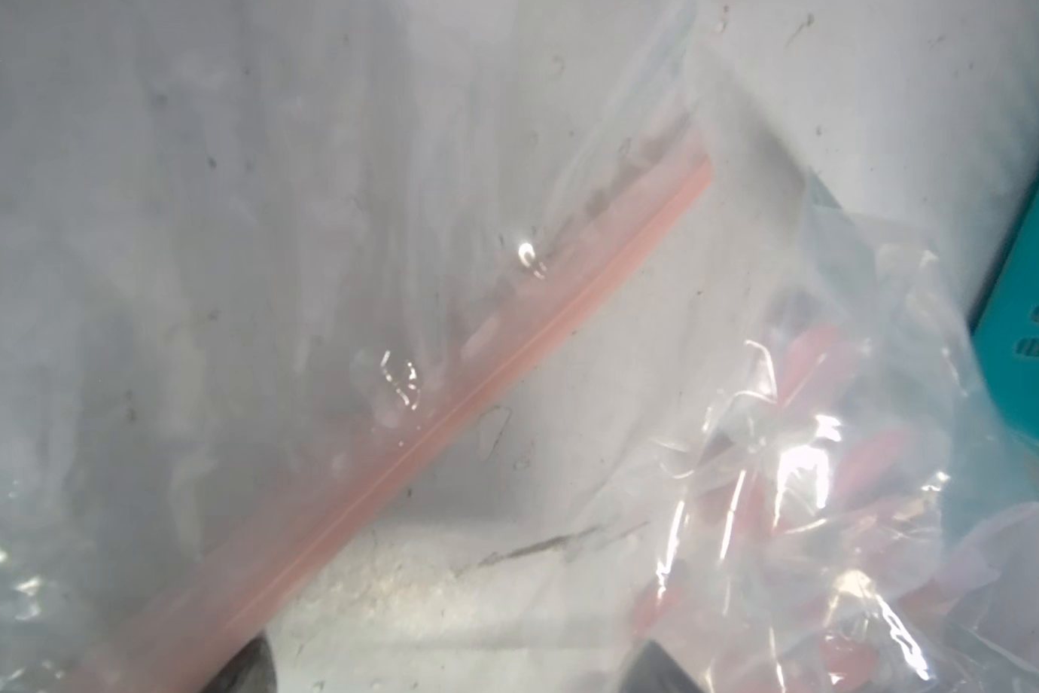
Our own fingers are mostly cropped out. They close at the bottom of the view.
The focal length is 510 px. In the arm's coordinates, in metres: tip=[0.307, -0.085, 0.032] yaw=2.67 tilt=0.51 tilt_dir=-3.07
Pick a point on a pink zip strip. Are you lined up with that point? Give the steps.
Pink zip strip: pixel (452, 413)
Going straight down, the gripper lands at: (428, 617)
Gap right in the image ≈ 0.005 m
Gap up in the image ≈ 0.043 m
Image right, in the arm's axes = (cos(yaw), sin(yaw)) = (cos(2.67), sin(2.67)) = (-0.891, 0.454)
Image up, in the arm's axes = (-sin(yaw), cos(yaw)) = (-0.454, -0.891)
Move = gap right × image right + gap up × image up = 0.005 × (-0.891, 0.454) + 0.043 × (-0.454, -0.891) = (-0.024, -0.036) m
Goal = tip + move = (0.307, -0.085) + (-0.024, -0.036) = (0.283, -0.121) m
Distance to move = √((-0.024)² + (-0.036)²) = 0.043 m
Lined up (within 0.02 m)? 0.043 ≥ 0.02, so no
